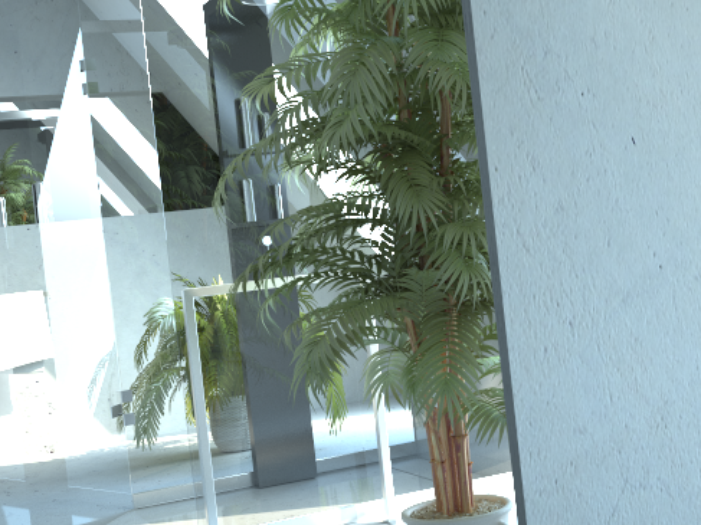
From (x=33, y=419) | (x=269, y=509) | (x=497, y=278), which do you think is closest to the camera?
(x=33, y=419)

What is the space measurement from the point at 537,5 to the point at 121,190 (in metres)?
0.76

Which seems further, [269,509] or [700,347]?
[700,347]

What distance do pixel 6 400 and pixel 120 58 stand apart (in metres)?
0.51

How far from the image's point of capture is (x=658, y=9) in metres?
2.20

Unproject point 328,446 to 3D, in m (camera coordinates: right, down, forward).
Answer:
(-0.03, 0.28, 1.98)

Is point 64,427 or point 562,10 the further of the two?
point 562,10

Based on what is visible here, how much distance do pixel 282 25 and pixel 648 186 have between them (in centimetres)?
70

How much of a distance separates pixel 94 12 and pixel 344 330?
60 centimetres

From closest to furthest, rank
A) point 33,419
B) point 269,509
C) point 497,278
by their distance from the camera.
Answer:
point 33,419
point 269,509
point 497,278

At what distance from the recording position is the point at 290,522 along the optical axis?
6.41 feet

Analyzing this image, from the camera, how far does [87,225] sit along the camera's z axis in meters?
1.86

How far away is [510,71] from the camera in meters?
2.09

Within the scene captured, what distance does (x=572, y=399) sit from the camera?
212 centimetres

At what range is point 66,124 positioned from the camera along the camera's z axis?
1.85 meters

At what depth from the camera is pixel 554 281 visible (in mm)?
2113

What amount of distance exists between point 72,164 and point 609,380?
95 centimetres

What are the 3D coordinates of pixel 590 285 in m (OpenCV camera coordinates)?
(0.41, 0.04, 2.14)

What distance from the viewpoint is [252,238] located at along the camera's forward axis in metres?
1.94

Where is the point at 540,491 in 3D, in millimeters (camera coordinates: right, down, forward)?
(314, 378, 2093)

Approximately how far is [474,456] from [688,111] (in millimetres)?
724

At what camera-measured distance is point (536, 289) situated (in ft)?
6.89
